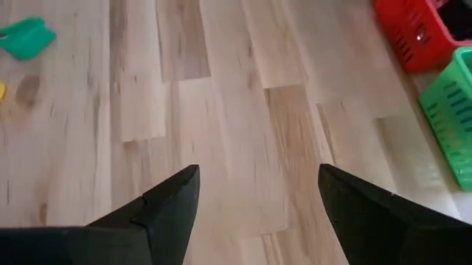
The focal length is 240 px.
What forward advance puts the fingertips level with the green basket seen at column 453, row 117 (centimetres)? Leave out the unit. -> 8.3
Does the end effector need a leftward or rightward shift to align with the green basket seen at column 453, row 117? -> right
